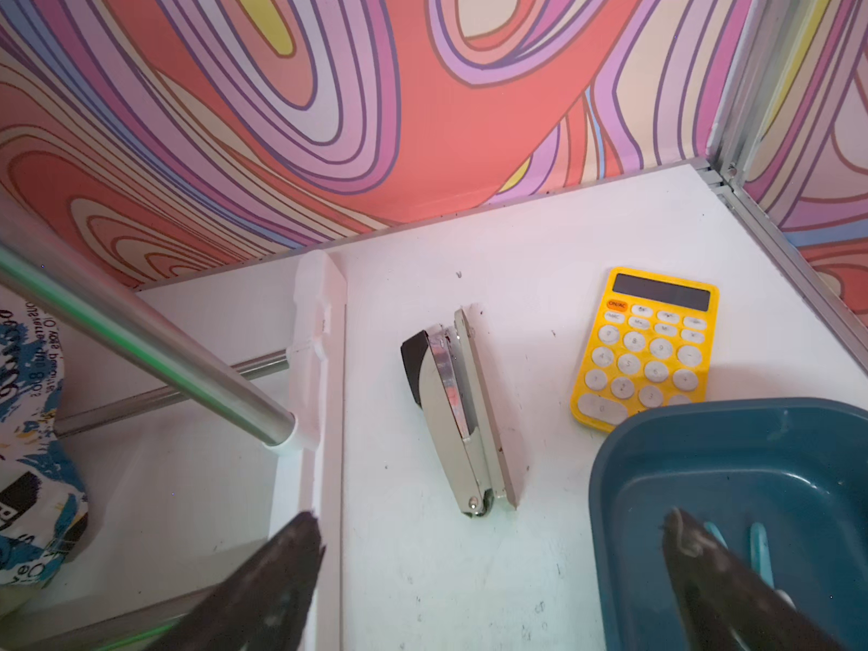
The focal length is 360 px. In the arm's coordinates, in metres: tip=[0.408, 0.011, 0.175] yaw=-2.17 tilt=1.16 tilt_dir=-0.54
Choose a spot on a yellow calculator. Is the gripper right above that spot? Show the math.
Yellow calculator: at (649, 349)
Going straight down, the gripper lands at: (529, 599)
Error right in the image ≈ 0.104 m
Error up in the image ≈ 0.146 m
Image right, in the arm's axes = (cos(yaw), sin(yaw)) = (cos(-2.17), sin(-2.17)) = (-0.564, -0.826)
Image up, in the arm's axes = (-sin(yaw), cos(yaw)) = (0.826, -0.564)
Move = error right * image right + error up * image up = 0.104 * (-0.564, -0.826) + 0.146 * (0.826, -0.564) = (0.062, -0.168) m
Goal = tip + move = (0.408, 0.011) + (0.062, -0.168) = (0.470, -0.157) m
Distance to move = sqrt(0.062^2 + (-0.168)^2) = 0.179 m
Lined up (within 0.02 m)? 0.179 >= 0.02, so no
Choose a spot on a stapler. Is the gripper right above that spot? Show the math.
Stapler: at (439, 353)
Going straight down, the gripper lands at: (529, 599)
Error right in the image ≈ -0.062 m
Error up in the image ≈ 0.153 m
Image right, in the arm's axes = (cos(yaw), sin(yaw)) = (cos(-2.17), sin(-2.17)) = (-0.564, -0.826)
Image up, in the arm's axes = (-sin(yaw), cos(yaw)) = (0.826, -0.564)
Move = error right * image right + error up * image up = -0.062 * (-0.564, -0.826) + 0.153 * (0.826, -0.564) = (0.161, -0.035) m
Goal = tip + move = (0.408, 0.011) + (0.161, -0.035) = (0.569, -0.024) m
Distance to move = sqrt(0.161^2 + (-0.035)^2) = 0.165 m
Lined up (within 0.02 m)? 0.165 >= 0.02, so no
